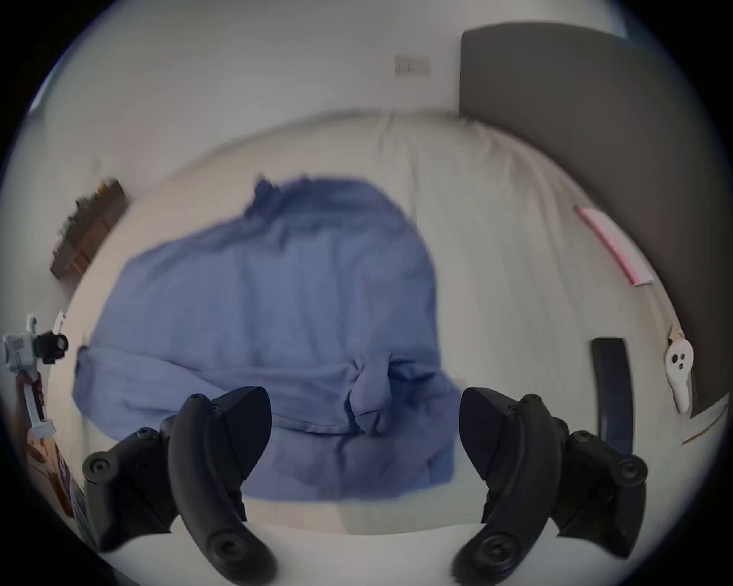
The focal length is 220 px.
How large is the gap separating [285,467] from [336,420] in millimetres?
60

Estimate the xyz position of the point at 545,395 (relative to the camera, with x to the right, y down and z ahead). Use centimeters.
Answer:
(15.7, 8.9, 13.3)

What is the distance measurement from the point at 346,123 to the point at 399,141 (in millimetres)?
349

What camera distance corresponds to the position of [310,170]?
39.1 centimetres

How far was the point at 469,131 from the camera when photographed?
550 mm

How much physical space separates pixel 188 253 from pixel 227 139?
101.9 cm

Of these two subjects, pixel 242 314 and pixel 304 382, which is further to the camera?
pixel 242 314

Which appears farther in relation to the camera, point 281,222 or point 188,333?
point 281,222

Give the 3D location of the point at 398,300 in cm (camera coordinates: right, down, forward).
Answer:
(3.0, 0.7, 20.1)

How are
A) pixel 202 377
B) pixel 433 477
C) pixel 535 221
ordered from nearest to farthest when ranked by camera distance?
pixel 433 477 < pixel 202 377 < pixel 535 221

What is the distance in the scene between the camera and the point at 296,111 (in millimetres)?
784

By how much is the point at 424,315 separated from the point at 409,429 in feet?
0.32

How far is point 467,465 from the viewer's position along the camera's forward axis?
0.381 feet

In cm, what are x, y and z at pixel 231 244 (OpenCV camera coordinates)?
(-20.2, -7.3, 27.8)

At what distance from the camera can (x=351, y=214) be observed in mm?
277

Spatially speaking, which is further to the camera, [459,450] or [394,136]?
[394,136]

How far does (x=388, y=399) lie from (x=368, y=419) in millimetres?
20

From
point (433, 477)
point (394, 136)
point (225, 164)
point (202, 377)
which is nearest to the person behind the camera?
point (433, 477)

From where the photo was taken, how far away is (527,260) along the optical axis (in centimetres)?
21.6

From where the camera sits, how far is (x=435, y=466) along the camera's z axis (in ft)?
0.39

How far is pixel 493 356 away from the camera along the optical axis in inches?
6.38

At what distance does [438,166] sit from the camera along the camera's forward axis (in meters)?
0.36

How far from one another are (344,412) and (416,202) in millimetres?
278
